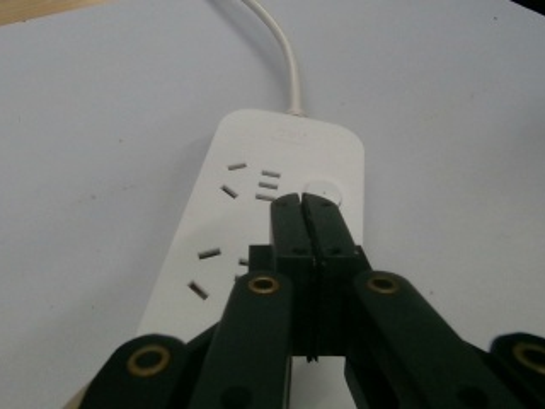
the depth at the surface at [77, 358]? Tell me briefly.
Measured from the camera, the surface at [77, 358] is 12.8 centimeters away.
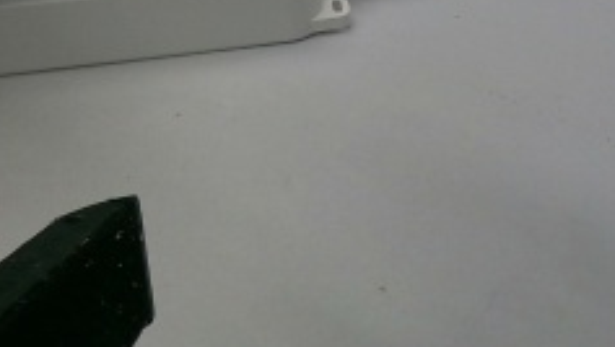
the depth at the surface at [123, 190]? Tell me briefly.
Measured from the camera, the surface at [123, 190] is 19.7 centimeters away.
